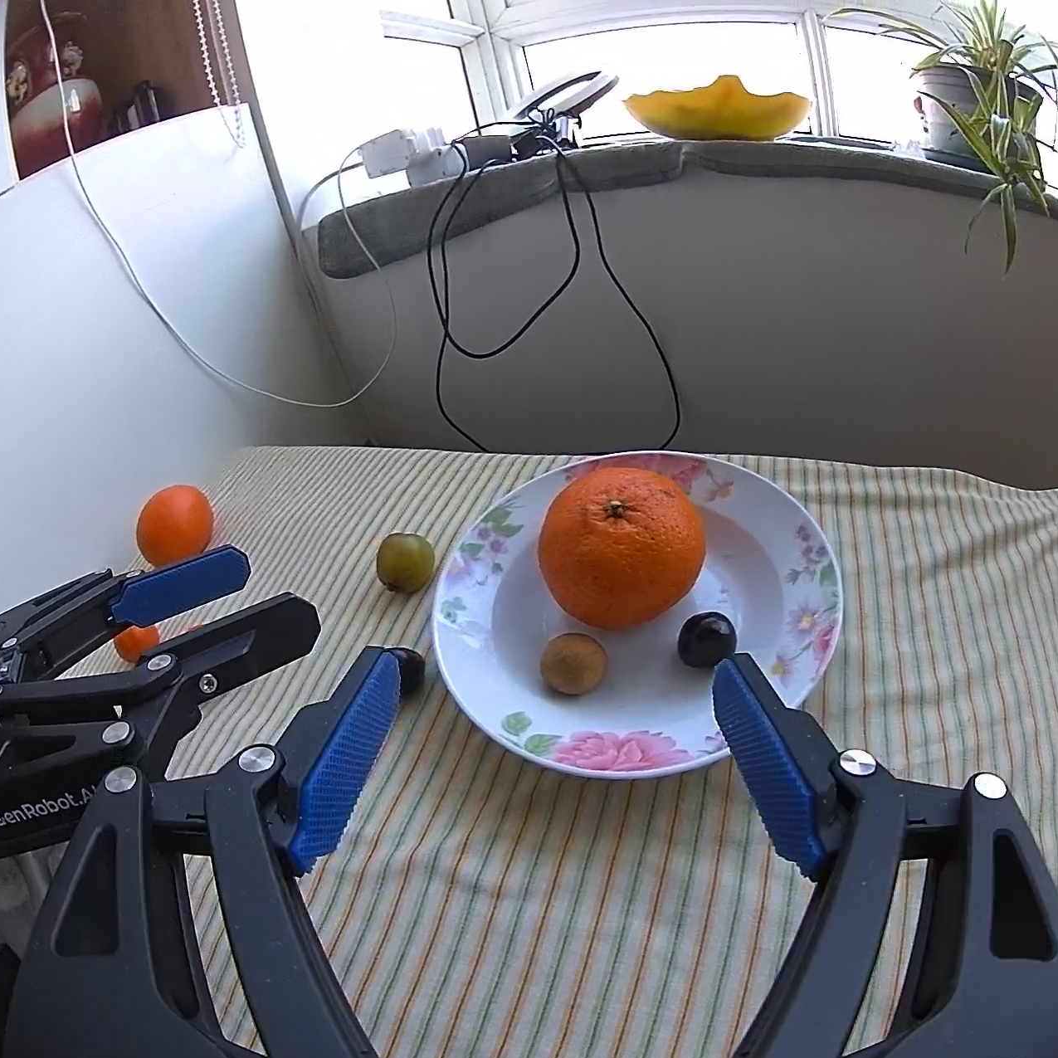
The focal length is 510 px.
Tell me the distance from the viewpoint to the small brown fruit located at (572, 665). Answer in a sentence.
The distance between the lens and the small brown fruit located at (572, 665) is 20 cm.
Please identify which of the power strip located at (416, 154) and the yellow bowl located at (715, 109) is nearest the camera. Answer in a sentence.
Comparing the power strip located at (416, 154) with the yellow bowl located at (715, 109), the nearer to the camera is the yellow bowl.
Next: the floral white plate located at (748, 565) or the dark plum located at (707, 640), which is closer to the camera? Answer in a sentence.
Between the floral white plate located at (748, 565) and the dark plum located at (707, 640), the one closer to the camera is the dark plum.
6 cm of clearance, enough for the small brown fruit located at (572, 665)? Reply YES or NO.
YES
